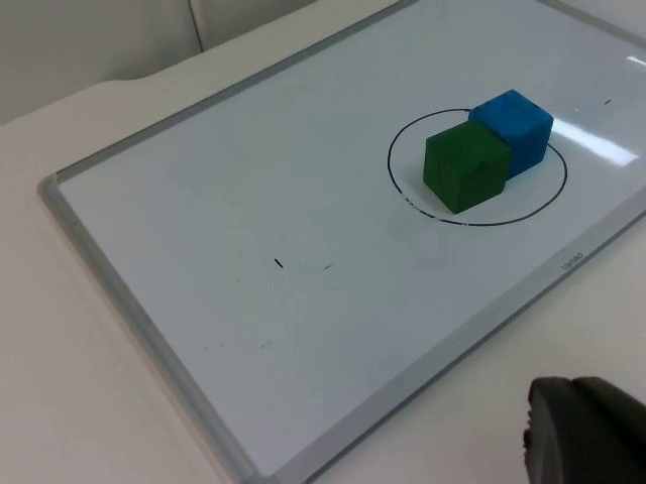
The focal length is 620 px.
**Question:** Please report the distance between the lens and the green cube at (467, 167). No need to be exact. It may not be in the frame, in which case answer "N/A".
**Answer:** 0.49 metres

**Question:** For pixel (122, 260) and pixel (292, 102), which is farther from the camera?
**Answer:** pixel (292, 102)

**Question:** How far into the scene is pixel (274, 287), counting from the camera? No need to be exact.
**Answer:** 0.49 metres

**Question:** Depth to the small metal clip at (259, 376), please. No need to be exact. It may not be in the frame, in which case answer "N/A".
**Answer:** N/A

